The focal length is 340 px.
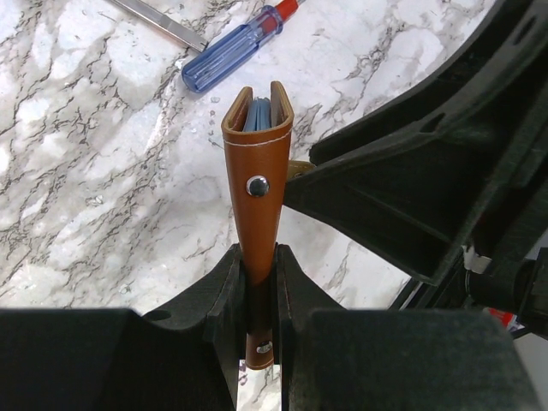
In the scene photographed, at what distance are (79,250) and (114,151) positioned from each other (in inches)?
3.00

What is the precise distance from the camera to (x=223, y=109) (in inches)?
10.96

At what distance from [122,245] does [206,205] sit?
70mm

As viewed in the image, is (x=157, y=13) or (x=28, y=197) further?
(x=157, y=13)

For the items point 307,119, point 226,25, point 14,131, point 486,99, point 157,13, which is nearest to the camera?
point 486,99

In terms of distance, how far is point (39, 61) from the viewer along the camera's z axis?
22.6 cm

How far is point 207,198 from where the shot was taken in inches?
10.84

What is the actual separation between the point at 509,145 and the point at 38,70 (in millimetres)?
274

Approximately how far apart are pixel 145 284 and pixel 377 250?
0.187 m

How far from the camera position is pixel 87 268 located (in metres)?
0.242

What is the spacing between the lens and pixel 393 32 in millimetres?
349

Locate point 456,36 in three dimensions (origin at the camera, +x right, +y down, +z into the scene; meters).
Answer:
(0.210, -0.202, 0.388)

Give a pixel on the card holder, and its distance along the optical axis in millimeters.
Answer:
(258,163), 95 millimeters

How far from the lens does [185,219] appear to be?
26.9 centimetres

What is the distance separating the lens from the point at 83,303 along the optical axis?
24.1 cm

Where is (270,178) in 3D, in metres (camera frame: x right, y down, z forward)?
(-0.002, -0.009, 0.098)

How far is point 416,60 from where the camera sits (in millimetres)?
363

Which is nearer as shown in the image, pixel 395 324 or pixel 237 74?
pixel 395 324

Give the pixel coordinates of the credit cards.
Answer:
[258, 112]
